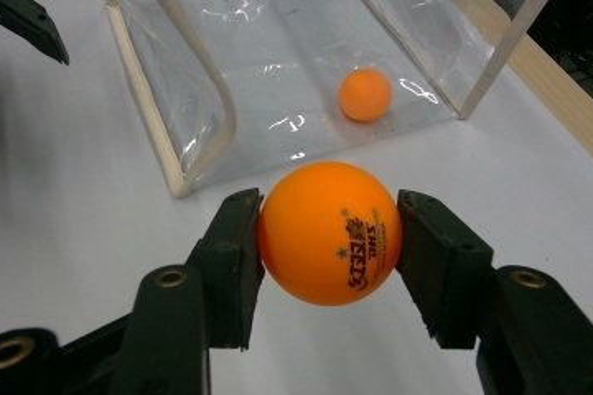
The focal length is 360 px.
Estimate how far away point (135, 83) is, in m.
0.268
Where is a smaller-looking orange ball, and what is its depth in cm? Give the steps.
Position in the image: (366, 88)
Edges: (340, 95), (391, 95)
Apparent size = 391 − 340 = 51 px
Actual size ≈ 3.8 cm
Depth = focal length × actual size / apparent size = 360 × 3.8 / 51 = 26.8 cm
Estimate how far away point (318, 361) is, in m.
0.197
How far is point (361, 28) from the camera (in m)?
0.347
